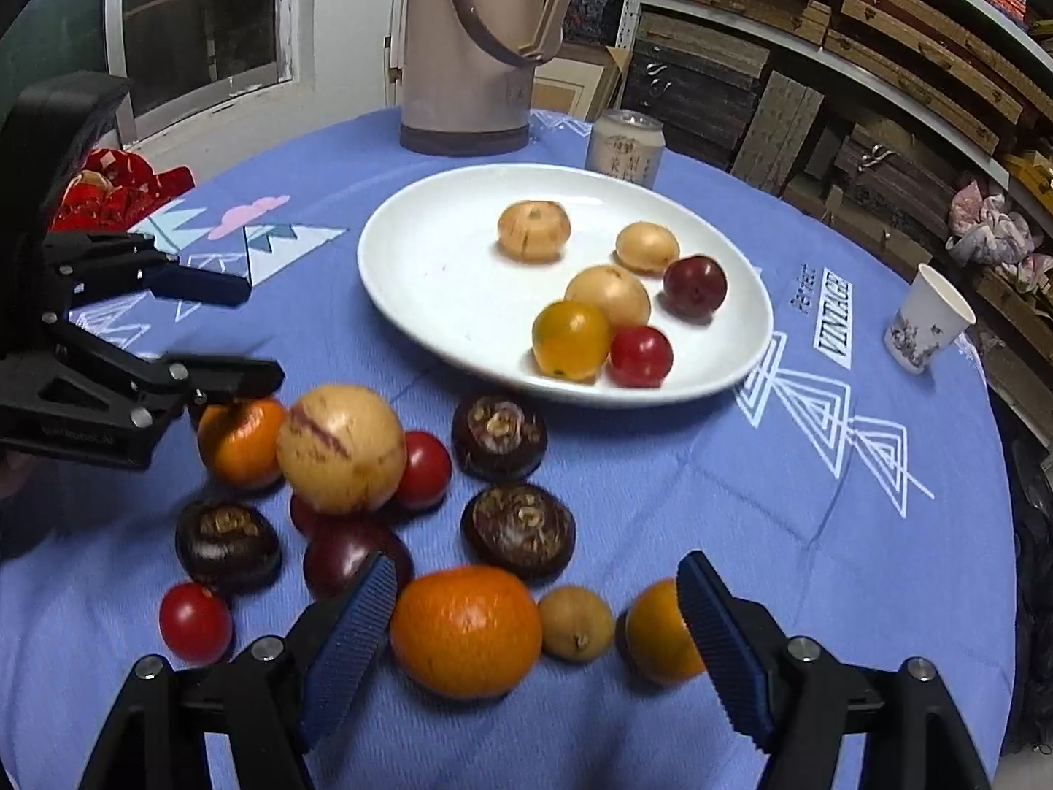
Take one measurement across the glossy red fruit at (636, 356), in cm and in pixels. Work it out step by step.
Actual size ≈ 3.0 cm
Edges: (609, 356), (673, 356)
Apparent size = 673 − 609 = 64 px
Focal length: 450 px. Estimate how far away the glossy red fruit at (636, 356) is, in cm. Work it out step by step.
Depth = focal length × actual size ÷ apparent size = 450 × 3.0 ÷ 64 = 21.1 cm
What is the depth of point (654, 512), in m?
0.192
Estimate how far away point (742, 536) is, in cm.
18.9
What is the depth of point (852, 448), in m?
0.231
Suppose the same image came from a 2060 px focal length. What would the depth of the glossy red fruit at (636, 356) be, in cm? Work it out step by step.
Depth = focal length × actual size ÷ apparent size = 2060 × 3.0 ÷ 64 = 96.6 cm
